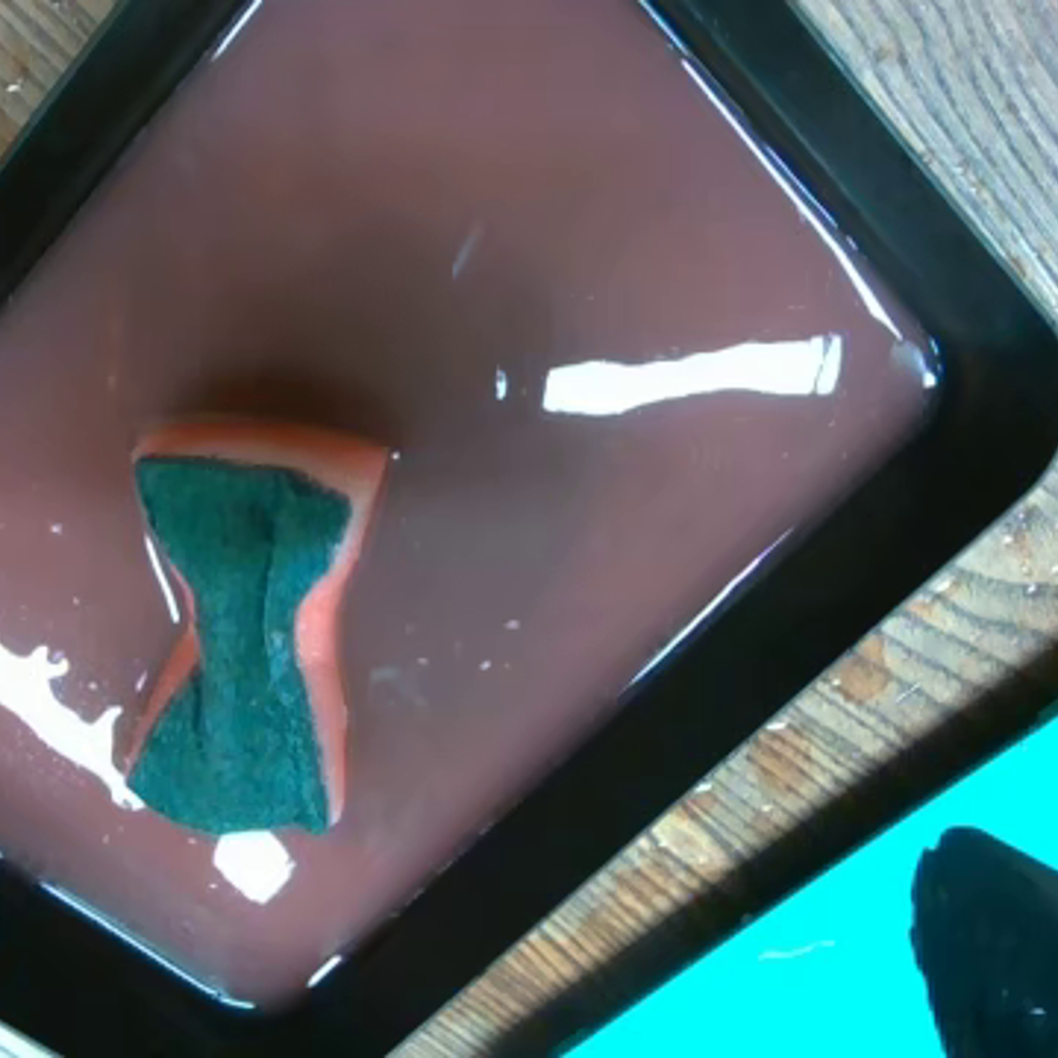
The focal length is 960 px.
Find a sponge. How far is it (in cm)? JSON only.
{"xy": [260, 489], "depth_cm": 19.3}
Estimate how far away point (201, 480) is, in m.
0.192
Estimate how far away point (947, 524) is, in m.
0.204
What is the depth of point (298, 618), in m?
0.206
